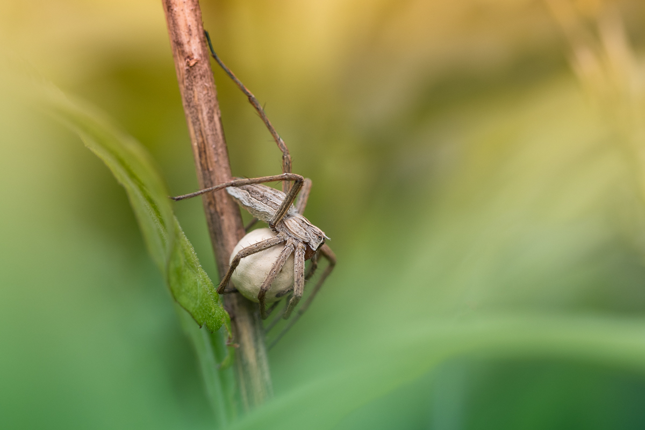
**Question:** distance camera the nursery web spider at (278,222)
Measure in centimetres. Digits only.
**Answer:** 5.3

